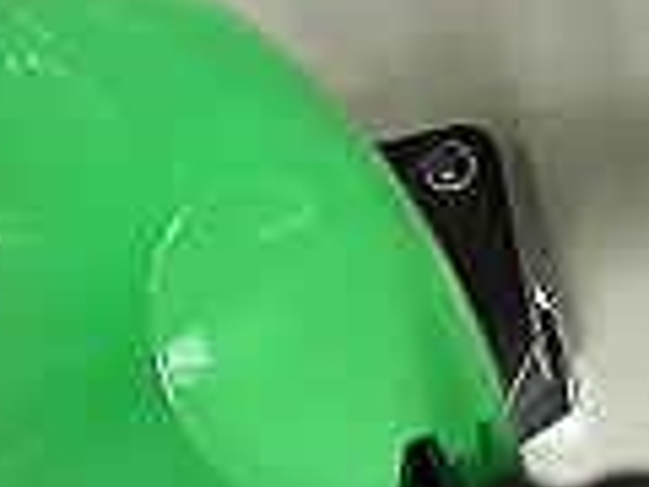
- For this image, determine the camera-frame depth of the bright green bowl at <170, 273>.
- It's about 0.187 m away.
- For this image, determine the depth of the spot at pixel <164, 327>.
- It's about 0.191 m away.
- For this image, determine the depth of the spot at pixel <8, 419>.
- It's about 0.181 m away.
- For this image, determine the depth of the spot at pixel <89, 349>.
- It's about 0.188 m away.
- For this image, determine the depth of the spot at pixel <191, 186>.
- It's about 0.179 m away.
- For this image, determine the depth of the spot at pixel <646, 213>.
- It's about 0.680 m away.
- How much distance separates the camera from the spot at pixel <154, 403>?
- I'd say 0.191 m.
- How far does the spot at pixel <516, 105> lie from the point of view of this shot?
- Approximately 0.790 m.
